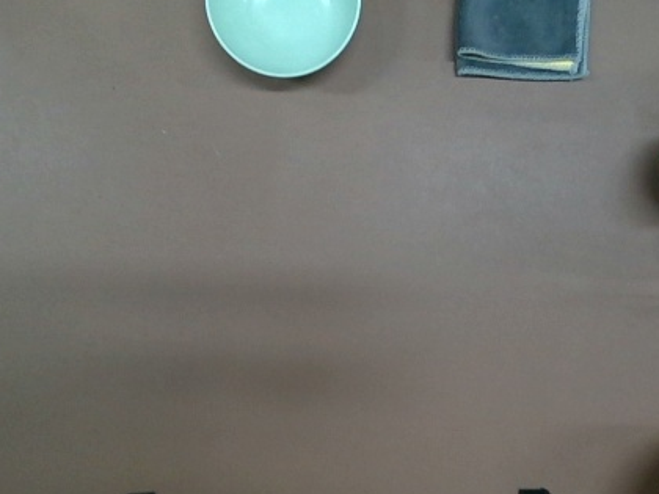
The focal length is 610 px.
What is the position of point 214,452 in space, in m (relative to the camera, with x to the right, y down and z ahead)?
(-0.117, 0.211, 0.622)

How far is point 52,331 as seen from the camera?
63.3 cm

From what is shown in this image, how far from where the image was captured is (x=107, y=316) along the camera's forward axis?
626 millimetres

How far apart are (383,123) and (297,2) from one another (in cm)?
13.7

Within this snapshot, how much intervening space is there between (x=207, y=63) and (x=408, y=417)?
0.400 m

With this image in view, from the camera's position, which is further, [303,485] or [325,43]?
[303,485]

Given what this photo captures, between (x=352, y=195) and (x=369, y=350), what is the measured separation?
0.507 feet

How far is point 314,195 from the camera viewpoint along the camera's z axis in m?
0.600

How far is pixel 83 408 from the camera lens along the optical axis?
2.080ft

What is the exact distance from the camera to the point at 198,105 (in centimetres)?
60.7

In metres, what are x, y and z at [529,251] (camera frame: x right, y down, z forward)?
(0.196, 0.004, 0.581)

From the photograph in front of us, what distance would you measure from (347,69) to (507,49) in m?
0.152

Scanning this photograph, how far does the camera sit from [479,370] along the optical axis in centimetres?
59.1

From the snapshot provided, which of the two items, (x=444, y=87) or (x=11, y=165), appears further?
(x=11, y=165)

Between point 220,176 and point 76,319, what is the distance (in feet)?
0.678

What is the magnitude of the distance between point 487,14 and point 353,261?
0.862 feet

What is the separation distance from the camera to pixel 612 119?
0.567 m

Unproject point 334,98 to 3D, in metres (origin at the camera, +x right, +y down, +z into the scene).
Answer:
(0.006, -0.143, 0.594)

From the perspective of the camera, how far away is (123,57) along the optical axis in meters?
0.613

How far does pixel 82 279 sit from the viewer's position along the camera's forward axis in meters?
0.627

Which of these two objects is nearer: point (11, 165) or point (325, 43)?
point (325, 43)
